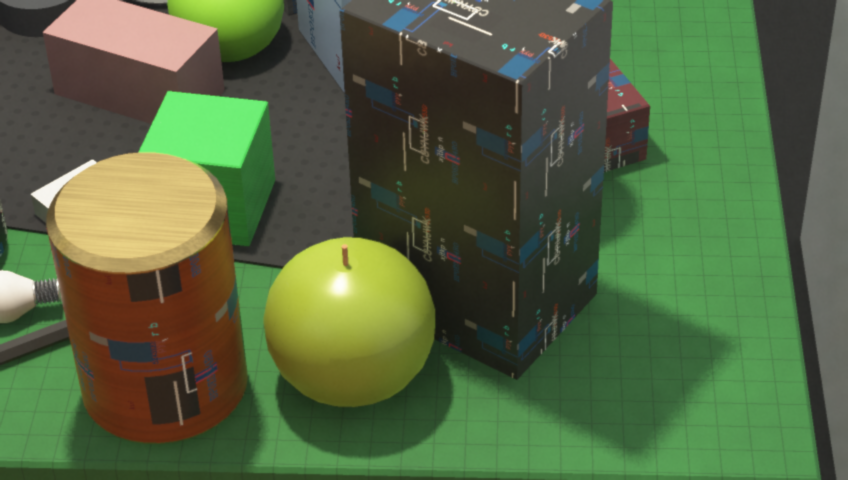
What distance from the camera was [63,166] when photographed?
3.143 feet

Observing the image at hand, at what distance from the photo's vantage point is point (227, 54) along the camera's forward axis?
0.997 meters

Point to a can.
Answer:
(150, 296)

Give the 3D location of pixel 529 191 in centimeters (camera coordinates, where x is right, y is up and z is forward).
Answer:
(4.3, 2.0, 77.4)

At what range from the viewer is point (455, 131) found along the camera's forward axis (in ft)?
2.526

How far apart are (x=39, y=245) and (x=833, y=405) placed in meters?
1.146

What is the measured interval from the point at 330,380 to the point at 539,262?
0.340 ft

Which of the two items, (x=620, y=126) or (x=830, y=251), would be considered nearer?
(x=620, y=126)

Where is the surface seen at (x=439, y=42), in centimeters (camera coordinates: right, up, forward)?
(0.6, 7.9, 75.1)

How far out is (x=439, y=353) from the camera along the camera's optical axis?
856mm

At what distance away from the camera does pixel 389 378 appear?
0.801 meters

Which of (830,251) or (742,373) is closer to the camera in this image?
(742,373)

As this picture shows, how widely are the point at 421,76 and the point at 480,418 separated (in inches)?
6.31

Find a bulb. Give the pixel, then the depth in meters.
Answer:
[24, 295], 0.866 meters

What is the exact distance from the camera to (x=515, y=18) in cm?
76.2

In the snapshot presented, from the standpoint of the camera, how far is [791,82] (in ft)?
7.650

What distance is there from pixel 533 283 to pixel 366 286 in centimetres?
7.5

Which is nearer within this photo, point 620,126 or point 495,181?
point 495,181

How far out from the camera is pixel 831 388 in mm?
1895
